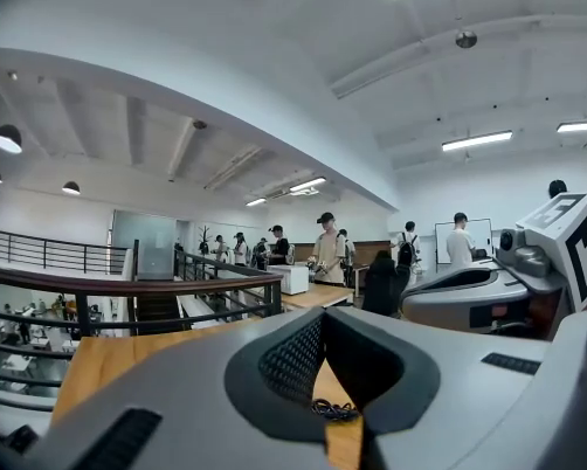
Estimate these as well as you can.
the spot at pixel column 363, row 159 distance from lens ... 2.48 meters.
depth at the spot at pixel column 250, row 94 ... 1.19 meters.
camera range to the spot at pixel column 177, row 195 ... 5.29 meters.
